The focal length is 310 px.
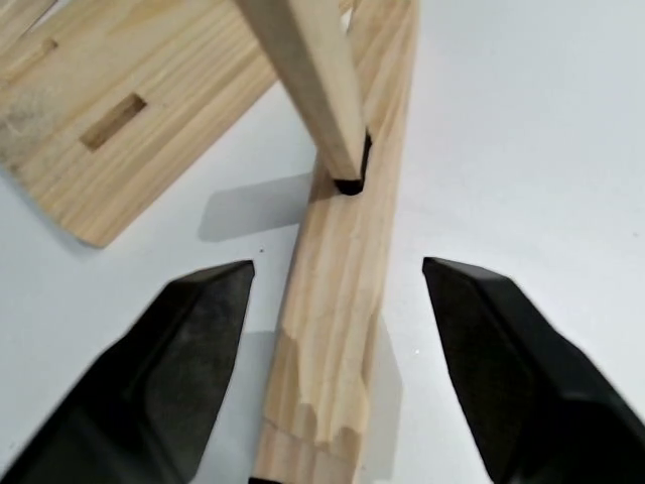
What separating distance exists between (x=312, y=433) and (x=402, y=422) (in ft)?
0.125

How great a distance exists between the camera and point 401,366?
121 millimetres

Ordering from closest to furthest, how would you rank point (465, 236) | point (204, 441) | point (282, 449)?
point (204, 441)
point (282, 449)
point (465, 236)

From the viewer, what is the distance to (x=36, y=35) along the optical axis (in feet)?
0.599

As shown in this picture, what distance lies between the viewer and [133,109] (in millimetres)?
154

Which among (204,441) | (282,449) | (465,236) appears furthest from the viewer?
(465,236)

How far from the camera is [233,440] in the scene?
117 millimetres

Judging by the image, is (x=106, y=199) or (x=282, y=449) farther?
(x=106, y=199)

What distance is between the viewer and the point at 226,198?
15.6cm

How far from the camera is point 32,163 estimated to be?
0.147 m

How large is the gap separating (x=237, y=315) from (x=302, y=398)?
0.033m

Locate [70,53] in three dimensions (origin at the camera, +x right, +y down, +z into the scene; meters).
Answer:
(-0.148, -0.116, 0.173)

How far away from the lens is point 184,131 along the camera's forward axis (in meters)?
0.155

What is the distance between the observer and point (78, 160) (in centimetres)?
14.7

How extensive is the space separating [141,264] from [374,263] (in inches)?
4.52

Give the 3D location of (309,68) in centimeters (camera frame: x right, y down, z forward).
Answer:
(-0.4, -4.1, 6.7)

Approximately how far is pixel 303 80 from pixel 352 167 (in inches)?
1.44

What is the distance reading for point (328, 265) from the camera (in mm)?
107

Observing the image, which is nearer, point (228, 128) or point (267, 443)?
point (267, 443)

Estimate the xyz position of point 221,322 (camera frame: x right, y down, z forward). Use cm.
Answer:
(-2.6, 1.6, 7.6)

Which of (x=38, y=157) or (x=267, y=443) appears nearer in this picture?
(x=267, y=443)

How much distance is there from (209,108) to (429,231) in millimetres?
127

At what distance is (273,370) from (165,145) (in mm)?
123
